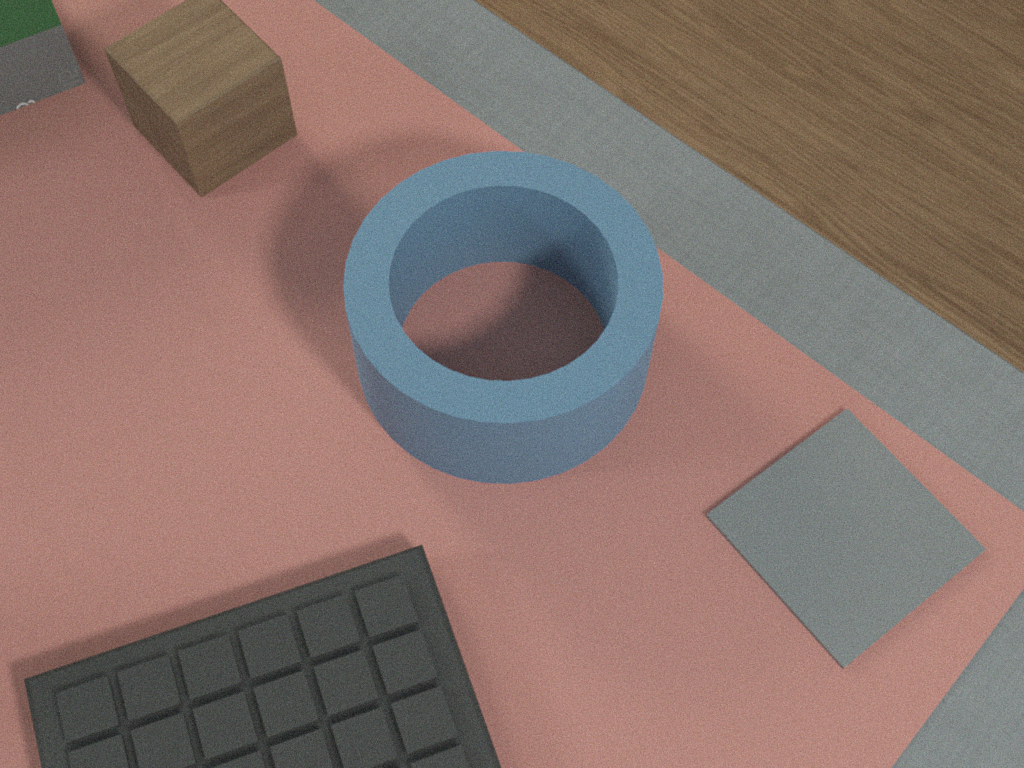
From where the picture was taken, the cube at column 204, row 91 is about 47.2 cm away.
Width-wise, the roll of tape comes in at 10.3 cm.
